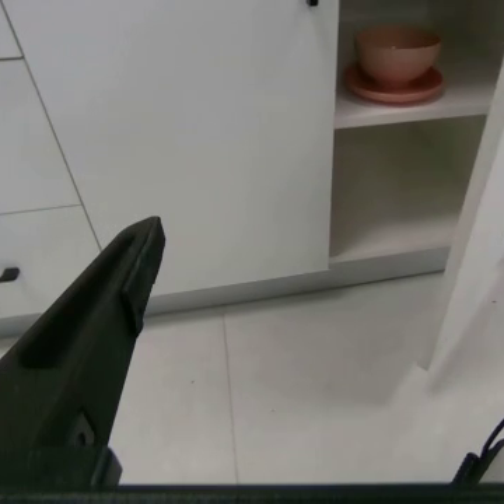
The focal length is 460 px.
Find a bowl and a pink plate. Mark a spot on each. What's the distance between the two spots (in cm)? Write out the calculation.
Bowl: at (385, 51), depth ≈ 71.6 cm
Pink plate: at (426, 86), depth ≈ 75.4 cm
Gap across the image ≈ 8.3 cm
Depth gap = 75.4 - 71.6 = 3.8 cm
Total distance = √(gap across the image² + depth gap²) = √(8.3² + 3.8²) = 9.1 cm
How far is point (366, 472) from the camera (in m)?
0.71
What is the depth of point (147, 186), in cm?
68.3
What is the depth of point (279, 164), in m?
0.69
